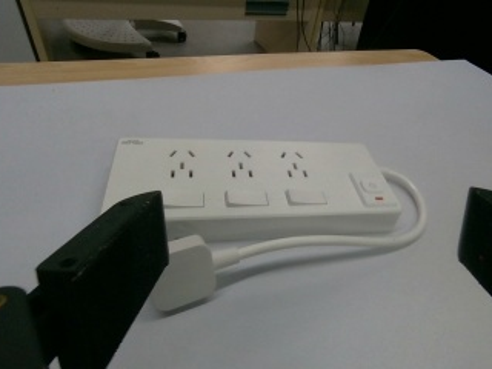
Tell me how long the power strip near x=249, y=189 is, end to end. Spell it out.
eight inches
